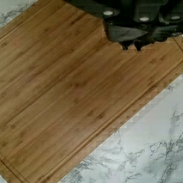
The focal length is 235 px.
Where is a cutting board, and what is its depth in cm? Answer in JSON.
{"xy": [51, 103], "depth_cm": 43.0}
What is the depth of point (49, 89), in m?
0.435
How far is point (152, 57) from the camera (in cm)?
44.2
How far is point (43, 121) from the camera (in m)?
0.424
